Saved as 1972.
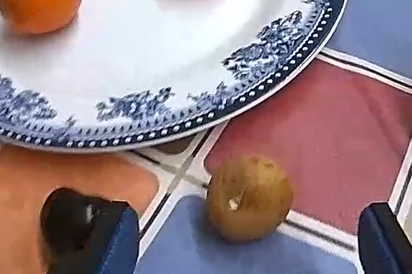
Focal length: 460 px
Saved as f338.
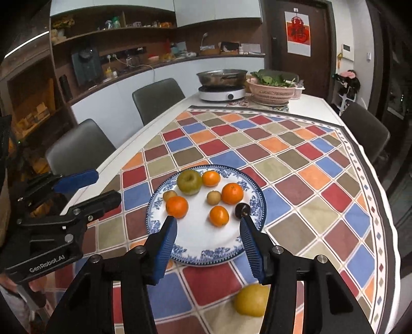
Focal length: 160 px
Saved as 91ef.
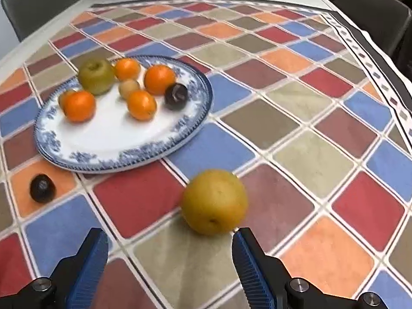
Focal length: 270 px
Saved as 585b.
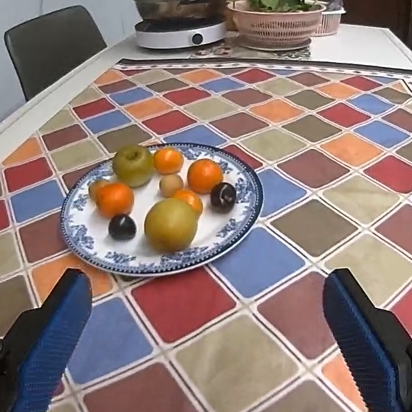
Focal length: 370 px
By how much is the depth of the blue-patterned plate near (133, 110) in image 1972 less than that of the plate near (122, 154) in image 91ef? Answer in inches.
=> 3.3in
